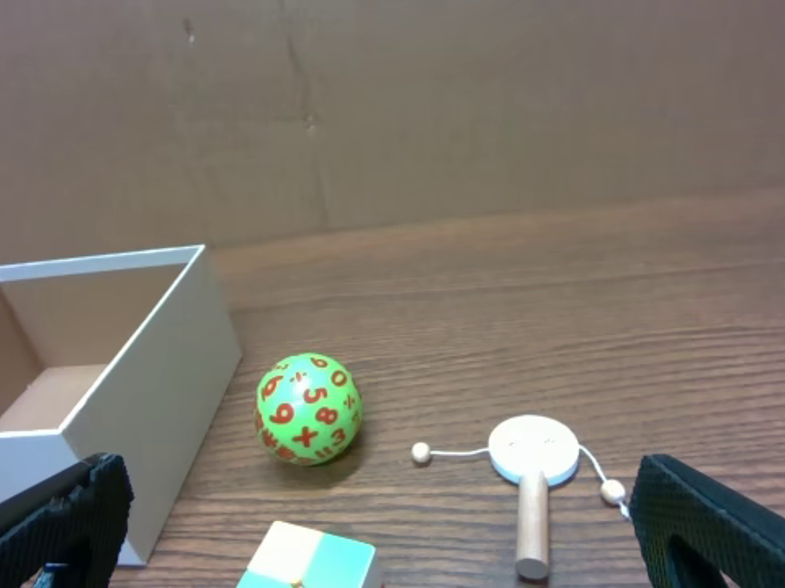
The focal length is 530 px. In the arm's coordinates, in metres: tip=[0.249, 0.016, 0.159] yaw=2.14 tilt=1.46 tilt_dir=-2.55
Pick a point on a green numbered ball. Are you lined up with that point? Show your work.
Green numbered ball: pixel (306, 402)
Spot straight below the gripper: below the picture
Offset right in the picture ~ -0.056 m
Offset up in the picture ~ 0.158 m
Picture right, in the arm's axes = (cos(yaw), sin(yaw)) = (cos(2.14), sin(2.14)) = (-0.539, 0.842)
Picture up, in the arm's axes = (-sin(yaw), cos(yaw)) = (-0.842, -0.539)
Move = offset right * picture right + offset up * picture up = -0.056 * (-0.539, 0.842) + 0.158 * (-0.842, -0.539) = (-0.103, -0.132) m
New position = tip + move = (0.249, 0.016) + (-0.103, -0.132) = (0.146, -0.116) m
Length of the move = sqrt((-0.103)**2 + (-0.132)**2) = 0.167 m
Lined up (within 0.02 m)? 0.167 >= 0.02, so no
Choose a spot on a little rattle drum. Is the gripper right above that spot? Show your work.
Little rattle drum: pixel (532, 448)
Spot straight below the gripper: below the picture
Offset right in the picture ~ 0.067 m
Offset up in the picture ~ 0.152 m
Picture right, in the arm's axes = (cos(yaw), sin(yaw)) = (cos(2.14), sin(2.14)) = (-0.539, 0.842)
Picture up, in the arm's axes = (-sin(yaw), cos(yaw)) = (-0.842, -0.539)
Move = offset right * picture right + offset up * picture up = 0.067 * (-0.539, 0.842) + 0.152 * (-0.842, -0.539) = (-0.164, -0.026) m
New position = tip + move = (0.249, 0.016) + (-0.164, -0.026) = (0.085, -0.010) m
Length of the move = sqrt((-0.164)**2 + (-0.026)**2) = 0.166 m
Lined up (within 0.02 m)? 0.166 >= 0.02, so no
